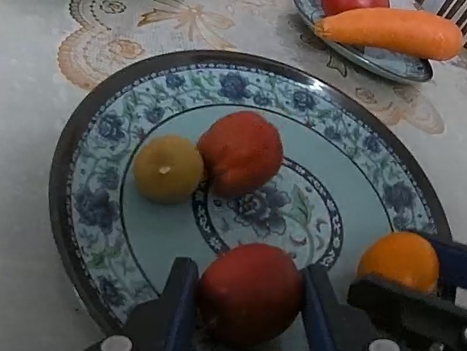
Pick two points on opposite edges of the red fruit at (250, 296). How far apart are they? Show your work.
Actual span ≈ 2.9 cm
Edges: (228, 251), (272, 339)
Apparent span = √((272 - 228)² + (339 - 251)²) = 98 px
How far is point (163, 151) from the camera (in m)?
0.136
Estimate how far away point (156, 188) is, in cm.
13.6
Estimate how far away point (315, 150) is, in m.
0.200
